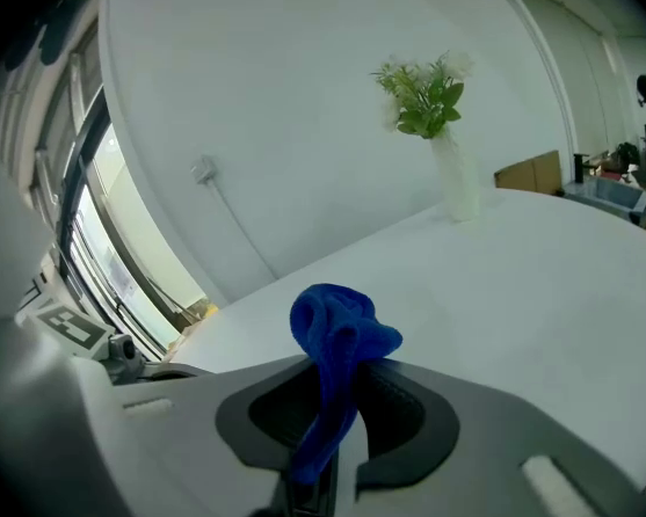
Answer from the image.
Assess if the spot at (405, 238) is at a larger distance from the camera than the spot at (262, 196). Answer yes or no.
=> No
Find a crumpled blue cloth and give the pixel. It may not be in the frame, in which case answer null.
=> (336, 322)
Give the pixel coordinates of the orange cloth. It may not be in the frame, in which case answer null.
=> null
